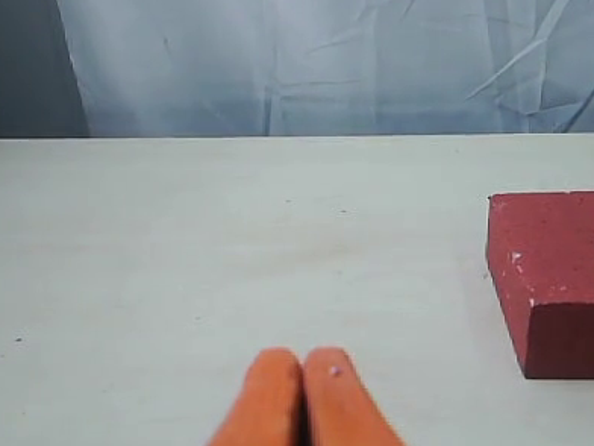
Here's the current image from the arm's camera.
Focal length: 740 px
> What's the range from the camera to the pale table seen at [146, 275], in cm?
50.7
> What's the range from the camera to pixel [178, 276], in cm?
50.3
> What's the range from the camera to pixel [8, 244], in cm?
55.4
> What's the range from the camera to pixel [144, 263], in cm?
52.1
